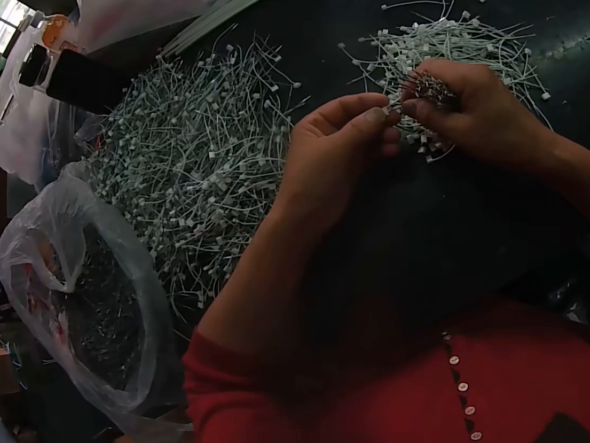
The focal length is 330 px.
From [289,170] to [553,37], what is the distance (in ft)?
1.080

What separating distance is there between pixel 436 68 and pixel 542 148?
9.9 cm

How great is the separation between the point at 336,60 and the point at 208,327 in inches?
12.49

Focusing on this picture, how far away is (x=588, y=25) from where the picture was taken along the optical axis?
216 mm

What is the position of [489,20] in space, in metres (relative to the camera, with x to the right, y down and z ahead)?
(0.206, -0.225, 0.265)

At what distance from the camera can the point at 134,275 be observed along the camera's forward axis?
0.376 m

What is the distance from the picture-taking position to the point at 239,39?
39.9 cm

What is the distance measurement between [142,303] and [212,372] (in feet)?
0.442

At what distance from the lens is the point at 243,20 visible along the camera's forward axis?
404 millimetres

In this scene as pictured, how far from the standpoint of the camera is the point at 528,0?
0.806 feet

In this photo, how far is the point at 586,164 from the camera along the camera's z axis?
0.555ft

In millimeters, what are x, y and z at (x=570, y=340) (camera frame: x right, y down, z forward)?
(241, 120, 206)

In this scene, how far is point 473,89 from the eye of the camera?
0.618 feet

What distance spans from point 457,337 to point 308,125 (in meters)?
0.245

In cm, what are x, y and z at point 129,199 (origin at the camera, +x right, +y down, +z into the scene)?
(-24.3, -2.5, 43.0)

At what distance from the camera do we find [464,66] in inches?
7.43

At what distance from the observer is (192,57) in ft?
1.421
